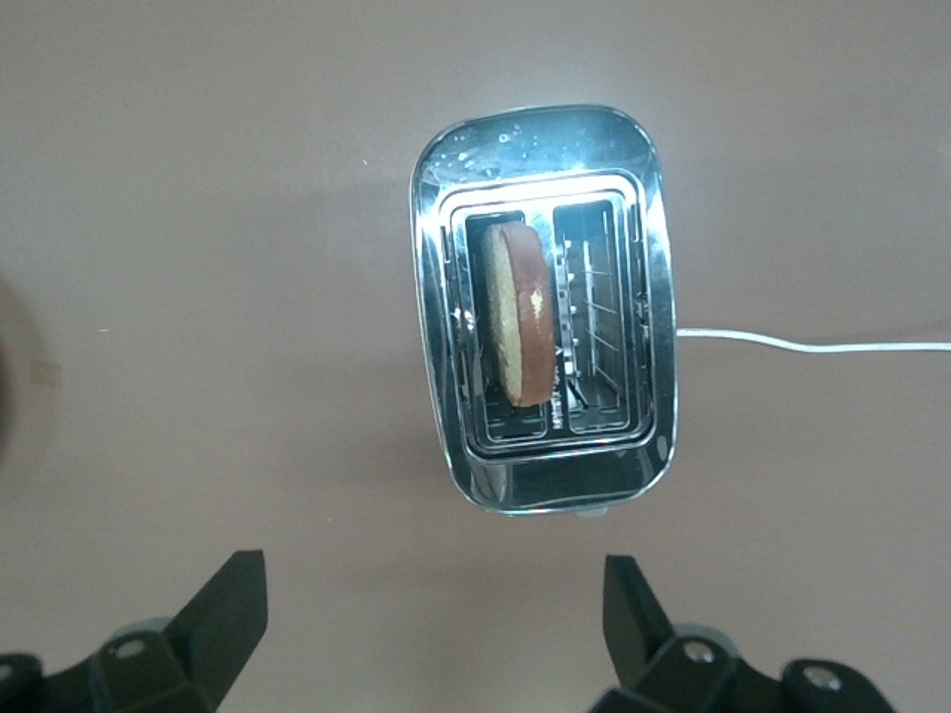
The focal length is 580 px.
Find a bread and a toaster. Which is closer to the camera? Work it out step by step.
Bread: pixel (516, 268), depth ≈ 29.8 cm
Toaster: pixel (569, 171), depth ≈ 33.1 cm
Comparison: 29.8 < 33.1
Closer: bread
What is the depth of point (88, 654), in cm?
58.9
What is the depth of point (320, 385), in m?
0.543
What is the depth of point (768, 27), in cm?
48.8
